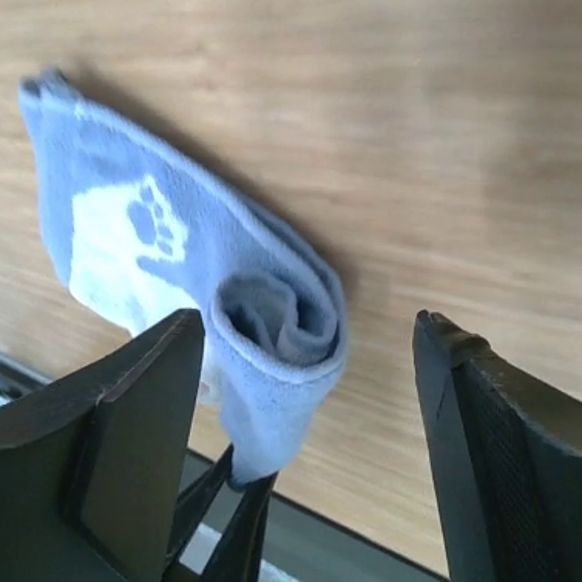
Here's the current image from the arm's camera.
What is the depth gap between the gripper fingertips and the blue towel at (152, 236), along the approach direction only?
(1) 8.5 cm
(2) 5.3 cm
(1) 8.5 cm
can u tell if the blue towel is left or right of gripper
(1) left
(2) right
(1) left
